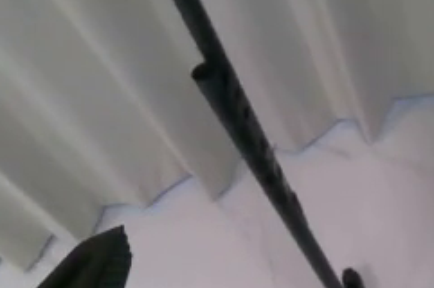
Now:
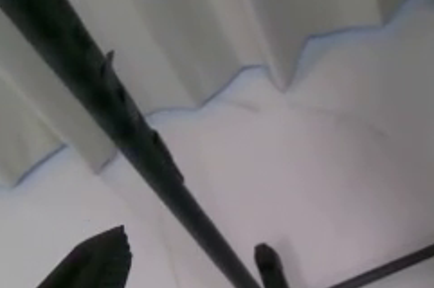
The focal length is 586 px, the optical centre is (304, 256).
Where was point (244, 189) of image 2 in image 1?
[335, 222]
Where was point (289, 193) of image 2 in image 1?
[372, 227]
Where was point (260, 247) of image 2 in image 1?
[347, 271]
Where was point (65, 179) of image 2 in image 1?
[188, 203]
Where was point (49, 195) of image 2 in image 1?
[175, 217]
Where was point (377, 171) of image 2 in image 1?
out of view
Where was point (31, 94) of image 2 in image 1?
[172, 139]
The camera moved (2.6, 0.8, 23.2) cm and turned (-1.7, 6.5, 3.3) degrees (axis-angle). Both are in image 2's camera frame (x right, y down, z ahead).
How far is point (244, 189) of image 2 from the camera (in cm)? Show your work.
In image 1: (335, 222)
Lens distortion: small
Without the rotation = (335, 222) rotated by (1.7, -6.5, -3.3) degrees = (266, 205)
Parallax in x = 266 − 244 = 22 px
Pixels from centre = 266 − 304 = -38 px
Depth = (focal length × move right − pixels from centre × move ahead) / parallax = (586 × 2.6 − (-38) × 23.2) / 22 = (1523.6 − (-881.6)) / 22 = 2405.2 / 22 = 109.3 cm
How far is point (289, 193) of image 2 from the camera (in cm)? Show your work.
In image 1: (372, 227)
Lens distortion: small
Without the rotation = (372, 227) rotated by (1.7, -6.5, -3.3) degrees = (303, 208)
Parallax in y = 208 − 193 = 15 px
Pixels from centre = 208 − 256 = -48 px
Depth = (focal length × move down − pixels from centre × move ahead) / parallax = (586 × 0.8 − (-48) × 23.2) / 15 = (468.8 − (-1113.6)) / 15 = 1582.4 / 15 = 105.5 cm
